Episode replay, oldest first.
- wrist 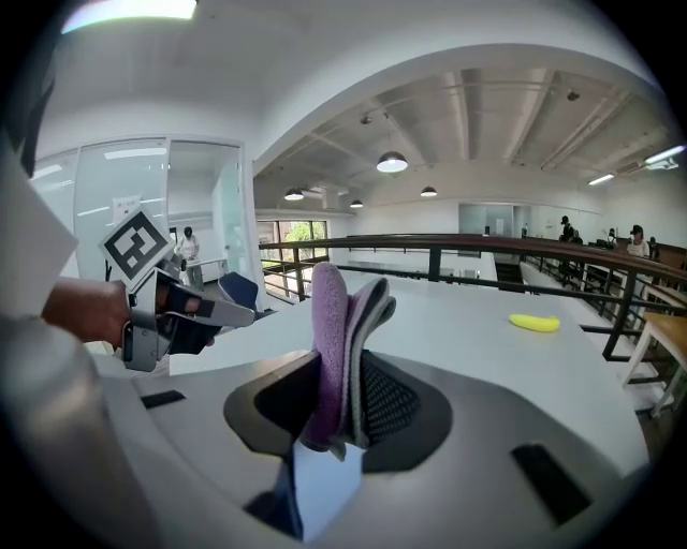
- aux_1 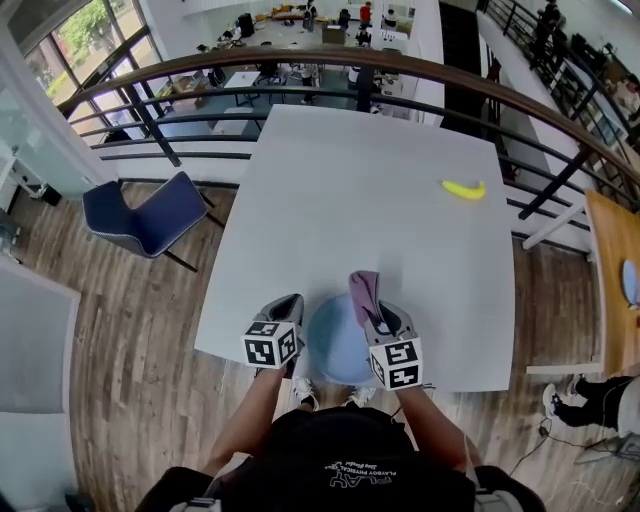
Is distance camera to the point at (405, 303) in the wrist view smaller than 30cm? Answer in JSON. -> {"result": false}
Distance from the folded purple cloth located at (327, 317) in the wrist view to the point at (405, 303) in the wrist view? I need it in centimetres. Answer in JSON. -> {"result_cm": 54}
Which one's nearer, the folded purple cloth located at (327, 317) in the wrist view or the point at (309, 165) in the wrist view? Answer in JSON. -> {"result": "folded purple cloth located at (327, 317) in the wrist view"}
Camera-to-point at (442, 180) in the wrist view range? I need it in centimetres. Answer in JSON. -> {"result_cm": 496}
